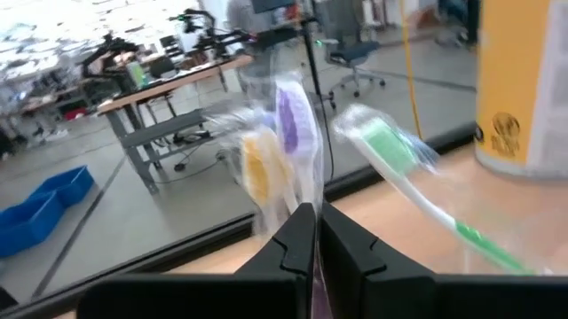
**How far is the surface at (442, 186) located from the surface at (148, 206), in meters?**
2.45

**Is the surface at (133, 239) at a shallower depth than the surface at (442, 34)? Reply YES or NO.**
YES

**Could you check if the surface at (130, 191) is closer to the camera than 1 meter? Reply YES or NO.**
NO

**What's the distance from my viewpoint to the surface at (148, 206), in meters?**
2.36

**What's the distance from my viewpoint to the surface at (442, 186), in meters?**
0.31

